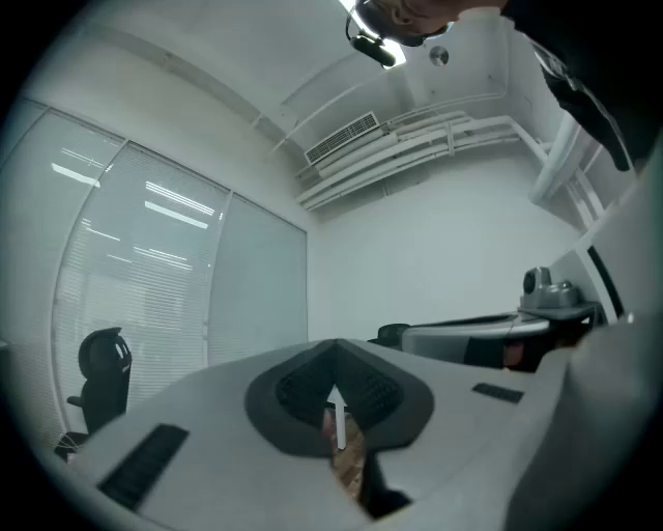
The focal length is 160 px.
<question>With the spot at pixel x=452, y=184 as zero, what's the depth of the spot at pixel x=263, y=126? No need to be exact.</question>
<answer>0.2 m</answer>
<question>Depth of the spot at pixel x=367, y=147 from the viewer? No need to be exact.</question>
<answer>1.4 m</answer>
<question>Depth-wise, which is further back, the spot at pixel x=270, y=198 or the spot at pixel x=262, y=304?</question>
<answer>The spot at pixel x=270, y=198</answer>
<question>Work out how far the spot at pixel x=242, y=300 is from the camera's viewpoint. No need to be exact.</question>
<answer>1.2 m</answer>
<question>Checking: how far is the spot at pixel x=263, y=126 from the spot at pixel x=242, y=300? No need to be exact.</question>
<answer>2.2 m</answer>
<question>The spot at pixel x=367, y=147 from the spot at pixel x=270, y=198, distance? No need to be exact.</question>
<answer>1.2 m</answer>
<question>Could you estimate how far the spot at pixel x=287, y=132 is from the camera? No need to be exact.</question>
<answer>1.5 m</answer>
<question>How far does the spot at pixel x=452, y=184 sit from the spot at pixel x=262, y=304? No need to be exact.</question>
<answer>2.3 m</answer>
